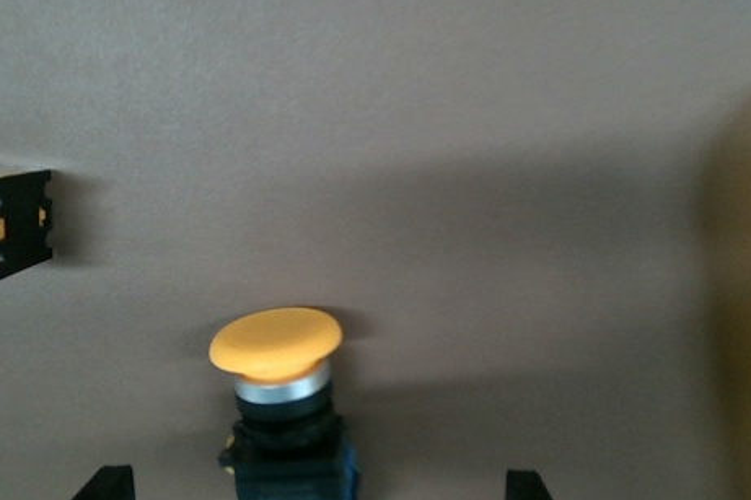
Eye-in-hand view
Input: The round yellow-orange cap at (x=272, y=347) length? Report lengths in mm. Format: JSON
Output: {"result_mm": 39}
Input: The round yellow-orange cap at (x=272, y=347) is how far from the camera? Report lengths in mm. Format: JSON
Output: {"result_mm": 179}
